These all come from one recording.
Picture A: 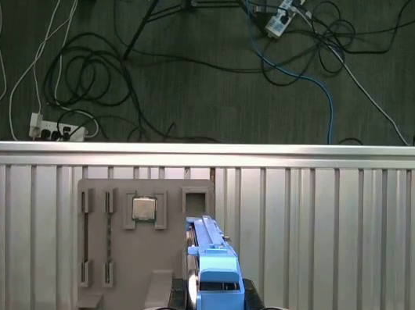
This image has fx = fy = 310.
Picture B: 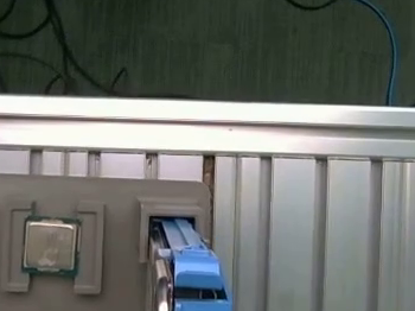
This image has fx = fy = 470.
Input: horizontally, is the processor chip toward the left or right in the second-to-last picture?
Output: Left.
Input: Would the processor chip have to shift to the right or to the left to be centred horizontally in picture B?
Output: Right.
